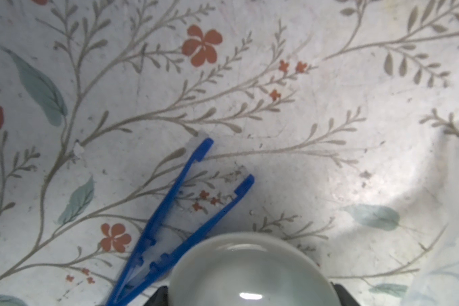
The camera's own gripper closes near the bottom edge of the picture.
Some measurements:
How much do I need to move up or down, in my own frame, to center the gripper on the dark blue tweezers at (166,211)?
I'd say 2.7 cm up.

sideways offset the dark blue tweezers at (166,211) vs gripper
About 3.5 cm left.

